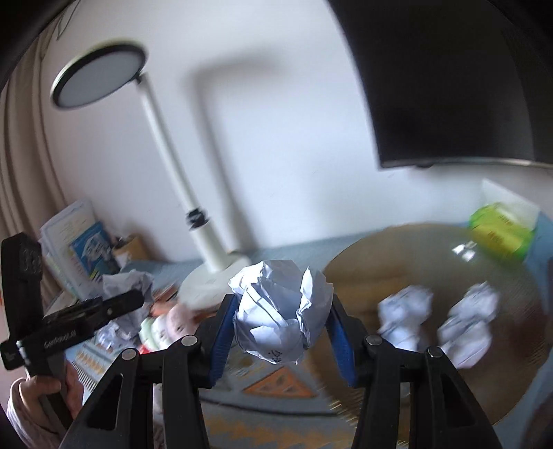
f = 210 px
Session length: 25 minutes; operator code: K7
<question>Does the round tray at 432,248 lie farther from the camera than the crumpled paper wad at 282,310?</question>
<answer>Yes</answer>
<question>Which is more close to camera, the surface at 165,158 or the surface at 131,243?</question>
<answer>The nearer one is the surface at 165,158.</answer>
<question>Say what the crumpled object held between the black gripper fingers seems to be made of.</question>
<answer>White paper</answer>
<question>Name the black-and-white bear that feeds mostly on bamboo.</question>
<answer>Giant panda</answer>
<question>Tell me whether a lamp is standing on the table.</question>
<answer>Yes, there is.</answer>
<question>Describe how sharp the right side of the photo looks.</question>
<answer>The right side looks blurry, with objects smeared as if by motion.</answer>
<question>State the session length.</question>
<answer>25 minutes</answer>
